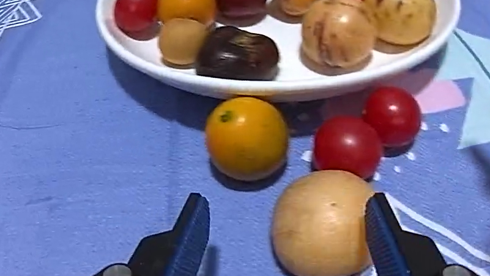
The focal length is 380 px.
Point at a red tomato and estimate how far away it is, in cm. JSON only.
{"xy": [347, 144], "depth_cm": 15.9}
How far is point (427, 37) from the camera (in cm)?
21.8
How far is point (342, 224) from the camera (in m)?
0.13
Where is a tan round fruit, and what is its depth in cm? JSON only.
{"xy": [317, 221], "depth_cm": 12.9}
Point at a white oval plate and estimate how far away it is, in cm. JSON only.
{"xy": [296, 83], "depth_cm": 16.6}
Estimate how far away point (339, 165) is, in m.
0.16
